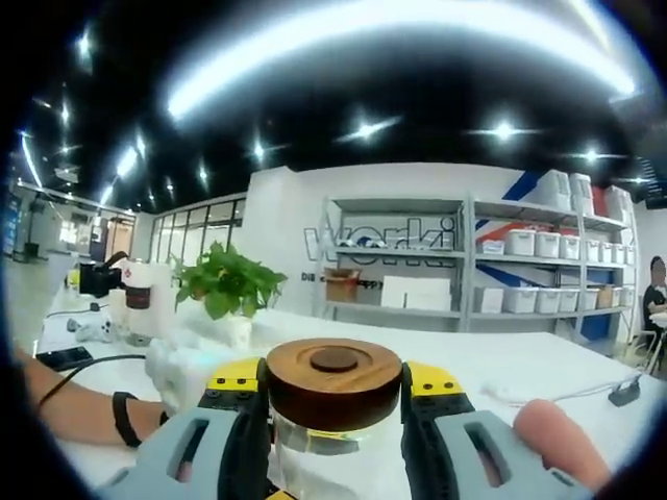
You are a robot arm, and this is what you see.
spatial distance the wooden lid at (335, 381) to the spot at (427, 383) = 0.04 metres.
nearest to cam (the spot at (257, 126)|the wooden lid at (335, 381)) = The wooden lid at (335, 381).
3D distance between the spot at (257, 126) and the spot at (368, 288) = 2.59 metres.
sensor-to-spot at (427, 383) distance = 0.08 metres.
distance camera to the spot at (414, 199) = 2.14 metres.
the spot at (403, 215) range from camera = 2.63 metres.
